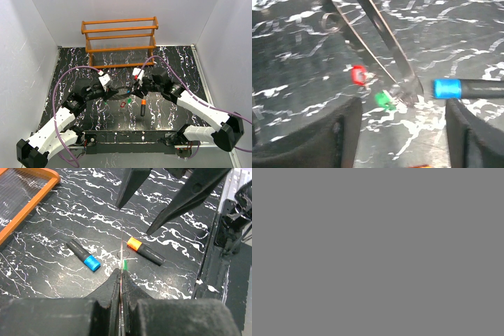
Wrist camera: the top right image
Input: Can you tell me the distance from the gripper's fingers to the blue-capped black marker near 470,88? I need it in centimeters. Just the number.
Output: 21.1
